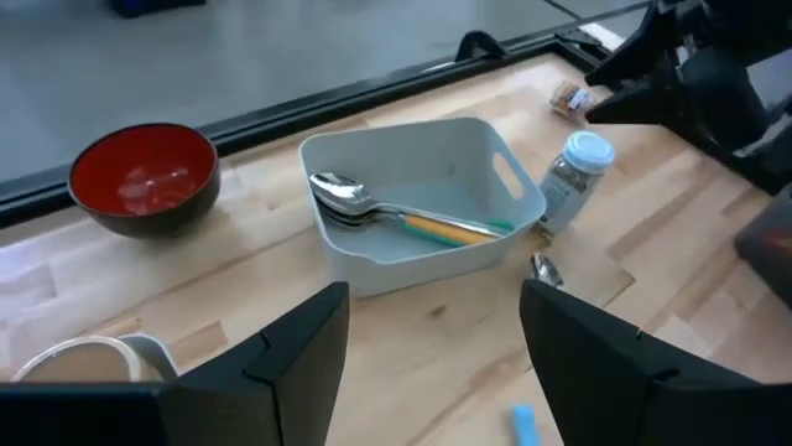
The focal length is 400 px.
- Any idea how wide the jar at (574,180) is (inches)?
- I'd put it at 1.8 in.
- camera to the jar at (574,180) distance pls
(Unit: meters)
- Somewhere near 0.370 m.
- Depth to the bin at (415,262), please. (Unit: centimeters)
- Maybe 32.7 cm.
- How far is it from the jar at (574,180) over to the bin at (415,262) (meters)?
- About 0.171 m apart.
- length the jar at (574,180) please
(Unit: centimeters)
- About 9.8 cm.
